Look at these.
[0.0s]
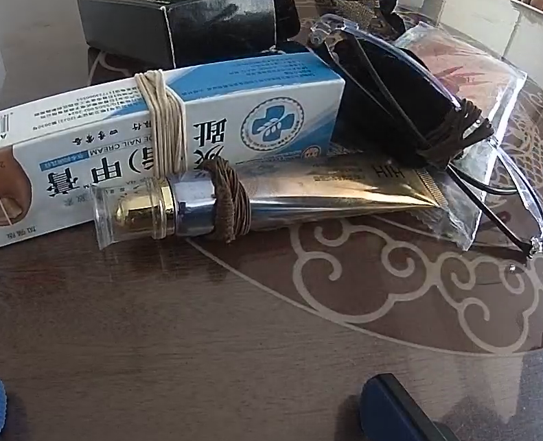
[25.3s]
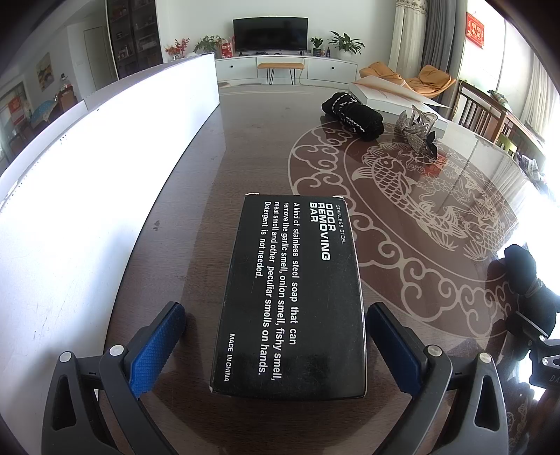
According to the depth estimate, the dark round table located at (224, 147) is 22 centimeters from the camera.
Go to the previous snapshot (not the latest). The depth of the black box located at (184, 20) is 15 centimeters.
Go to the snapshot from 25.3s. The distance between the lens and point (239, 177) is 18 centimeters.
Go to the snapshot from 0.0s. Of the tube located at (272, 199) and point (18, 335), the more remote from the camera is the tube located at (272, 199).
